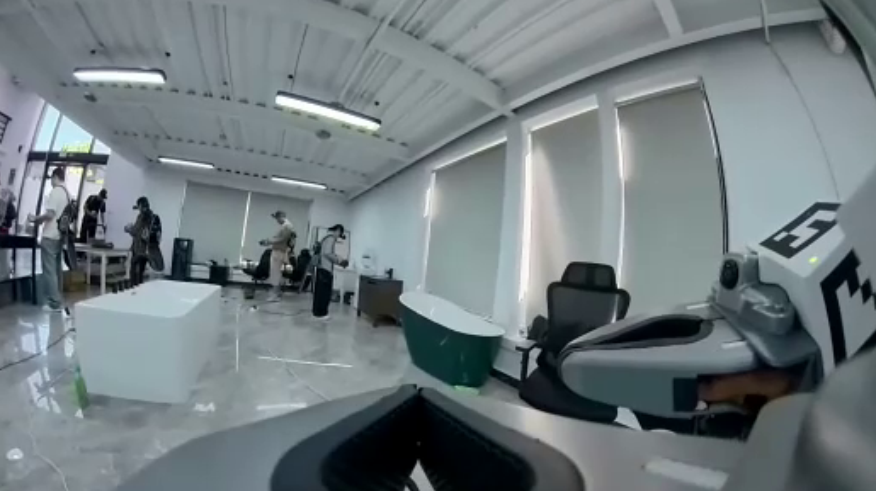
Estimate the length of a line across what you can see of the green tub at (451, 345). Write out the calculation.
Real span: about 96.8 cm
Opposite edges: (402, 319), (492, 364)
Span in the image = sqrt((492 - 402)^2 + (364 - 319)^2) = 101 px
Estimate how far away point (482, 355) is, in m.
2.067
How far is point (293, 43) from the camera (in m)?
1.805
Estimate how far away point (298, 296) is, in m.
5.690
